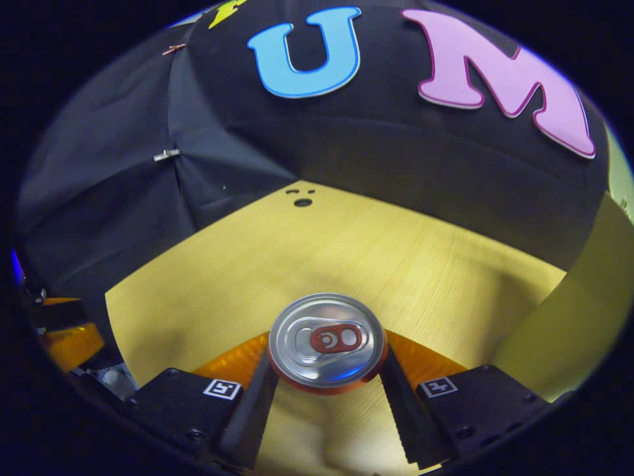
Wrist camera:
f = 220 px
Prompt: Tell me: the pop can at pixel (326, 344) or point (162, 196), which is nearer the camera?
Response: the pop can at pixel (326, 344)

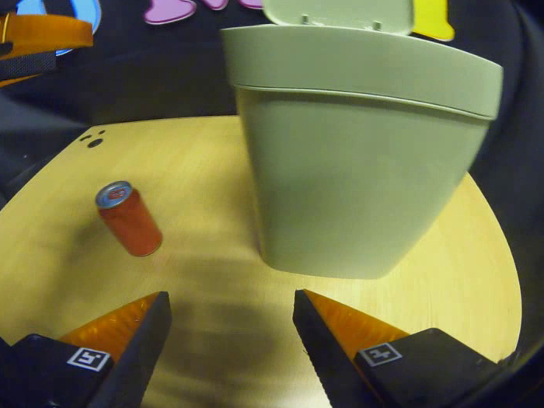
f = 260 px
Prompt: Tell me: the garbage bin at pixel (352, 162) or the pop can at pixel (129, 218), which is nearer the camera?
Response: the garbage bin

